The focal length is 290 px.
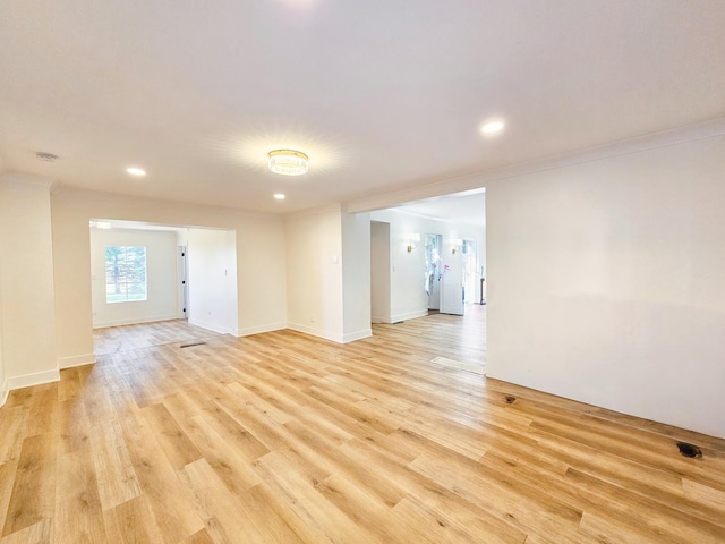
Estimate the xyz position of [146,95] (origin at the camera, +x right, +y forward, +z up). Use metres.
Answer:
(-1.36, 1.85, 1.11)

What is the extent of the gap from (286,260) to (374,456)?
4.98m

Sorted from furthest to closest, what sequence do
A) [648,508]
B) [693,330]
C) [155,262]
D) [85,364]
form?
1. [155,262]
2. [85,364]
3. [693,330]
4. [648,508]

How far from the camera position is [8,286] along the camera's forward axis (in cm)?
340

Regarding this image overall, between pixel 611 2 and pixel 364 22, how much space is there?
3.39ft

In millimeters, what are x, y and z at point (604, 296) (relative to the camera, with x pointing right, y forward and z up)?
(2343, 2832, -236)

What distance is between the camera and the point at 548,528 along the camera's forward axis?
5.05ft

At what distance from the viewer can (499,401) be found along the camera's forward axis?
2977 millimetres

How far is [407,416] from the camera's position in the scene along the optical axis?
8.85 feet

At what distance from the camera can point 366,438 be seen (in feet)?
7.77

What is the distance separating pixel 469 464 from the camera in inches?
80.7

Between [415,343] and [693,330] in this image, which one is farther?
[415,343]

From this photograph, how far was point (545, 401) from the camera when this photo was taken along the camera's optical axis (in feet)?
9.77

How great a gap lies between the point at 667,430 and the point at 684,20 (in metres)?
2.93

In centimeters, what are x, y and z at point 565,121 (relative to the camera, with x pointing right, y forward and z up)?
(156, 224, 115)

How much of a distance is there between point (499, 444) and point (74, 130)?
4.16 metres

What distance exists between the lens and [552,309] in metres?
3.14

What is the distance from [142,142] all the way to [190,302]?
5.65 m

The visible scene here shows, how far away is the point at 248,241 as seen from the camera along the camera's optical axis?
5.95 m

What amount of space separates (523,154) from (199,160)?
327 cm

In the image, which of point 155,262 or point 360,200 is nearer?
point 360,200

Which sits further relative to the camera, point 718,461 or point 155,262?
point 155,262

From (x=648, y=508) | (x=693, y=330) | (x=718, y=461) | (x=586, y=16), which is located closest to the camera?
(x=586, y=16)
